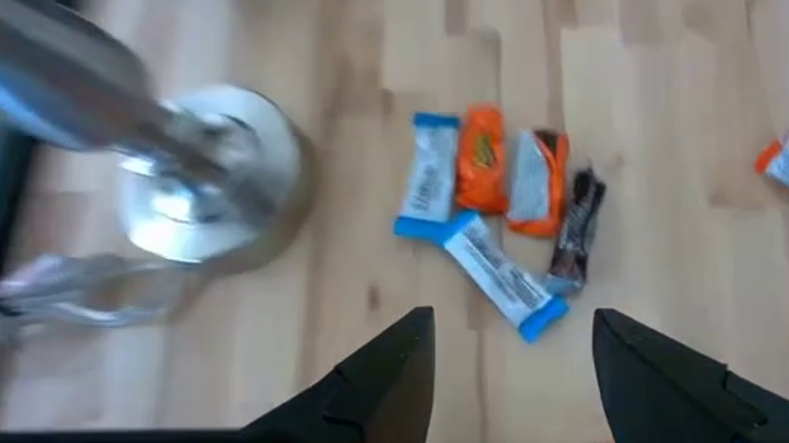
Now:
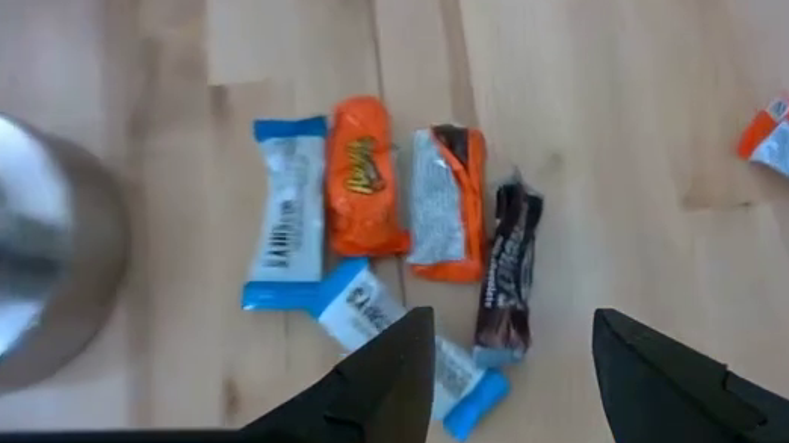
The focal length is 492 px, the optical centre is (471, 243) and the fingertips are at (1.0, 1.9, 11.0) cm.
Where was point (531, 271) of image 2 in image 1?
[593, 232]
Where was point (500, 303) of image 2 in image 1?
[570, 247]
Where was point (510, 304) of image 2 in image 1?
[576, 249]
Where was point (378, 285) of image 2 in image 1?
[485, 228]
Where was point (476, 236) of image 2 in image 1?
[557, 203]
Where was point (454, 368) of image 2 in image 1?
[532, 291]
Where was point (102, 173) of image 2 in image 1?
[306, 141]
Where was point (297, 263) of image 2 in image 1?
[432, 208]
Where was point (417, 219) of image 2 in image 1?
[516, 190]
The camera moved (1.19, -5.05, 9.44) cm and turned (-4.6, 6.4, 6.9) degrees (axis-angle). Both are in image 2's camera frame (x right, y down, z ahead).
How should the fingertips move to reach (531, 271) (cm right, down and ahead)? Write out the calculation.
Match in image 1: (593, 232)
Lens distortion: small
With the camera's turn undone = (593, 232) rotated by (4.6, -6.4, -6.9) degrees = (532, 182)
Parallax in y = 182 − 271 = -89 px
Pixels from centre = 182 − 243 = -61 px
Depth = (focal length × move down − pixels from centre × move ahead) ÷ parallax = (492 × (-5.05) − (-61) × 9.44) ÷ (-89) = (-2484.6 − (-575.84)) ÷ (-89) = -1908.76 ÷ (-89) = 21.4 cm
Right of the camera = (x − centre x) × depth ÷ focal length = (531 − 471) × 21.4 ÷ 492 = 2.6 cm
Down from the camera = (y − centre y) × depth ÷ focal length = (271 − 243) × 21.4 ÷ 492 = 1.2 cm
From the fingertips = (right, down, depth) − fingertips = (2.6, 1.2, 21.4) − (1.0, 1.9, 11.0) = (1.6, -0.7, 10.4) cm
If I closed now, would that point be between the fingertips? no
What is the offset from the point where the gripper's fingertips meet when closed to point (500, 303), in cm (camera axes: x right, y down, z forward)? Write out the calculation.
Match in image 1: (570, 247)
Lens distortion: small
With the camera's turn undone = (570, 247) rotated by (4.6, -6.4, -6.9) degrees = (512, 199)
Parallax in y = 199 − 303 = -104 px
Pixels from centre = 199 − 243 = -44 px
Depth = (focal length × move down − pixels from centre × move ahead) ÷ parallax = (492 × (-5.05) − (-44) × 9.44) ÷ (-104) = (-2484.6 − (-415.36)) ÷ (-104) = -2069.24 ÷ (-104) = 19.9 cm
Right of the camera = (x − centre x) × depth ÷ focal length = (500 − 471) × 19.9 ÷ 492 = 1.2 cm
Down from the camera = (y − centre y) × depth ÷ focal length = (303 − 243) × 19.9 ÷ 492 = 2.4 cm
From the fingertips = (right, down, depth) − fingertips = (1.2, 2.4, 19.9) − (1.0, 1.9, 11.0) = (0.2, 0.5, 8.9) cm
If I closed now, would that point be between the fingertips? no
